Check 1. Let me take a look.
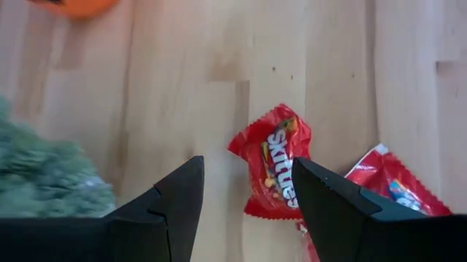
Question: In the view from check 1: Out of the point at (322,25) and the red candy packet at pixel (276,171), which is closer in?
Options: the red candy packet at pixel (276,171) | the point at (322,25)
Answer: the red candy packet at pixel (276,171)

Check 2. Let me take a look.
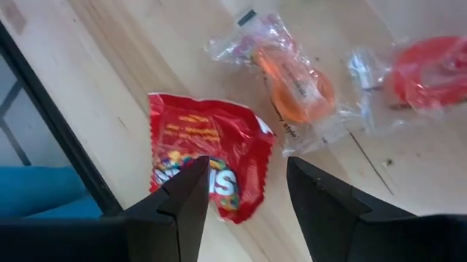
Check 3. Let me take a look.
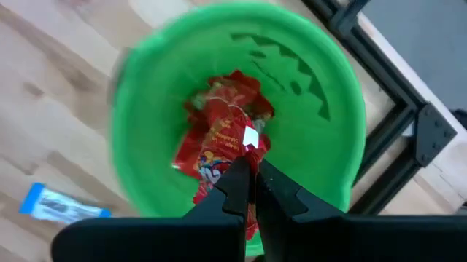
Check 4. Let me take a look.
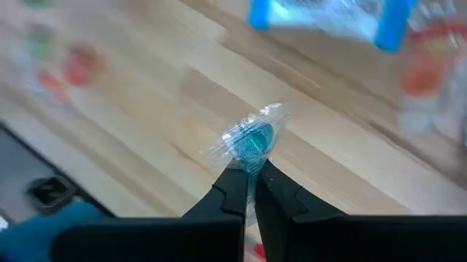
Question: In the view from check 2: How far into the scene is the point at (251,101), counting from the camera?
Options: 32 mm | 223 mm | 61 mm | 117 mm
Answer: 117 mm

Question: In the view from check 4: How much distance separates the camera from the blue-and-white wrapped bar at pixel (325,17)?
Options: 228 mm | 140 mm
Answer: 140 mm

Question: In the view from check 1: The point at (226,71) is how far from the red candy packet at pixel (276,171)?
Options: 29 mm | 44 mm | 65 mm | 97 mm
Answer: 97 mm

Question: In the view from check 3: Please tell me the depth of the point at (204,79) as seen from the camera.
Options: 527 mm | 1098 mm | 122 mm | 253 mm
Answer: 253 mm

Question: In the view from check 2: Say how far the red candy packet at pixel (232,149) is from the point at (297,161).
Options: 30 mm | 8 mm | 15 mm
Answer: 30 mm

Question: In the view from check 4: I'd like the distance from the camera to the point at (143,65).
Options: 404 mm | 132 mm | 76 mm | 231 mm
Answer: 231 mm

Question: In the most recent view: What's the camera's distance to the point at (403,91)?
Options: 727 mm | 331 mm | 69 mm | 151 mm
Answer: 151 mm

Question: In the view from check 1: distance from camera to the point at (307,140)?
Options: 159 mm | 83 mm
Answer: 159 mm

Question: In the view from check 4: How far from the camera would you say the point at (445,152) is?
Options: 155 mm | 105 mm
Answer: 155 mm

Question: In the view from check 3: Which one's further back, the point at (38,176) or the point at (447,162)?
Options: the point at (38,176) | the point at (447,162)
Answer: the point at (447,162)

